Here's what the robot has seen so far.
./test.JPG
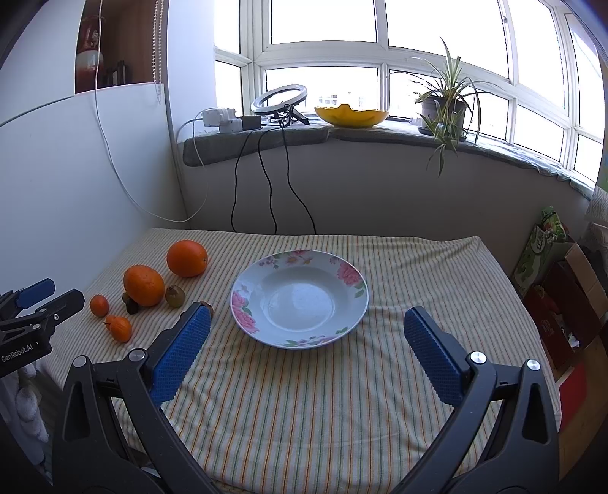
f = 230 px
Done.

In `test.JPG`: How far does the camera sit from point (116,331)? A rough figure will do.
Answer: 23 centimetres
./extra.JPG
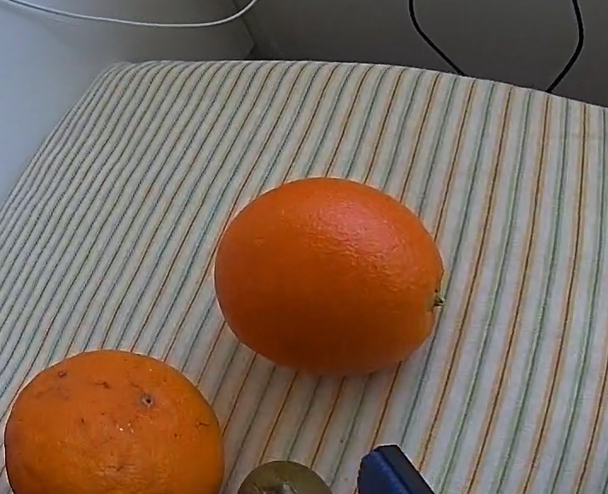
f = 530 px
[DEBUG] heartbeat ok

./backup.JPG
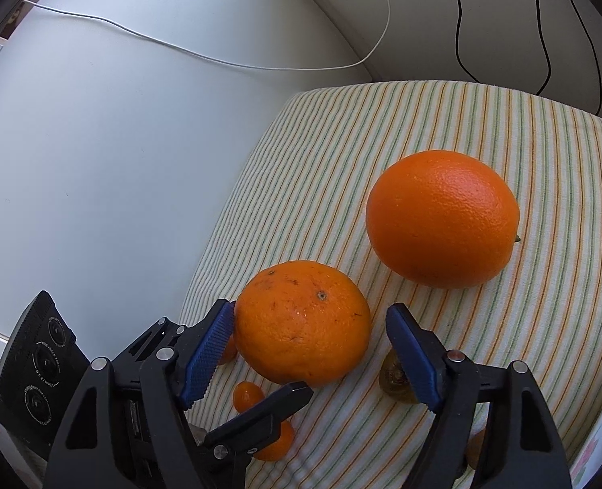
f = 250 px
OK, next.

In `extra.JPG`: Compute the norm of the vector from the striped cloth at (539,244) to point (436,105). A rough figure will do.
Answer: 8 centimetres
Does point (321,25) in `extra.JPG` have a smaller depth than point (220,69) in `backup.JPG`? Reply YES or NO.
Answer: NO
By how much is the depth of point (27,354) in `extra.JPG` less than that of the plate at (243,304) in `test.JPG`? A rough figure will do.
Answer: 6 centimetres
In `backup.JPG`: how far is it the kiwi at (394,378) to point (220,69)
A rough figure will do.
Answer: 30 centimetres
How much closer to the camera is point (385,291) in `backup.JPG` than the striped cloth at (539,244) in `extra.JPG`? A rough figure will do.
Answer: 7 centimetres
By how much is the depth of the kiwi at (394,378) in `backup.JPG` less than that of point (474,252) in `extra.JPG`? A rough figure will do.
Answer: 9 centimetres
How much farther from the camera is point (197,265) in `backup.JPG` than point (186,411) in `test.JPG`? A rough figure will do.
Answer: 9 centimetres
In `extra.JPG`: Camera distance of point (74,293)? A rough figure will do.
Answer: 24 centimetres
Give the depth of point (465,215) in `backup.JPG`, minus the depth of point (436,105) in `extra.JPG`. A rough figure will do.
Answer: -17 centimetres
